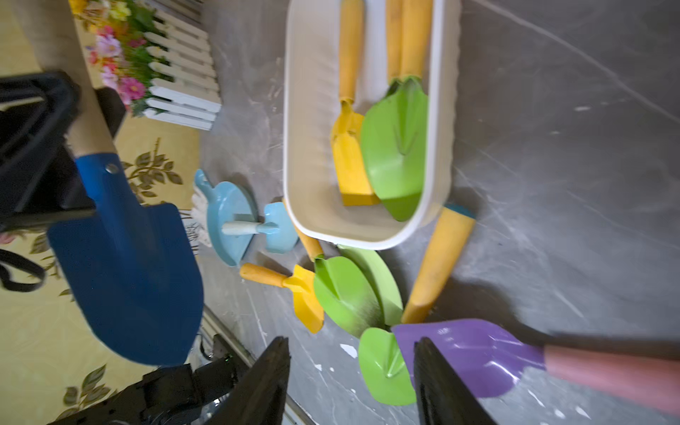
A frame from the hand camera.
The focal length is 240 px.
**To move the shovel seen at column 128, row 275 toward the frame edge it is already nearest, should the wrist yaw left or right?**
right

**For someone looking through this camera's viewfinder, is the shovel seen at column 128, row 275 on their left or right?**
left

